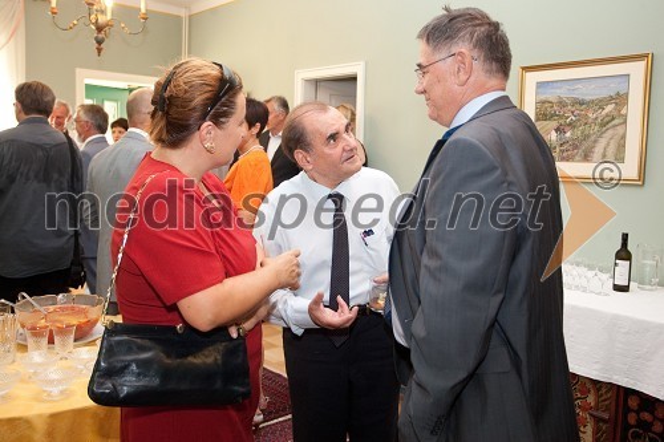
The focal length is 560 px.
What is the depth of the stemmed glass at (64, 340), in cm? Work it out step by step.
Endpoints: (63, 324), (63, 358)
Actual span ~ 10.7 cm
Span in the image = 358 - 324 = 34 px
Distance from the camera = focal length * actual span / span in the image = 560 * 10.7 / 34 = 176.2 cm
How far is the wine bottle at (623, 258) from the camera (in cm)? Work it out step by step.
Endpoints: (624, 232), (620, 292)
Actual span ~ 32.2 cm
Span in the image = sqrt((624 - 620)**2 + (292 - 232)**2) = 60 px
Distance from the camera = focal length * actual span / span in the image = 560 * 32.2 / 60 = 300.5 cm
